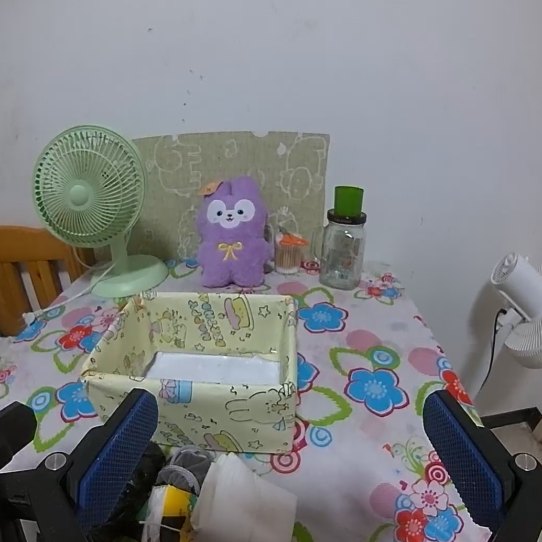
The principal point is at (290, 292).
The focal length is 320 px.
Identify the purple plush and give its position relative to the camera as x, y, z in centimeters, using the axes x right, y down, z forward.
(-9.8, -9.1, 57.5)
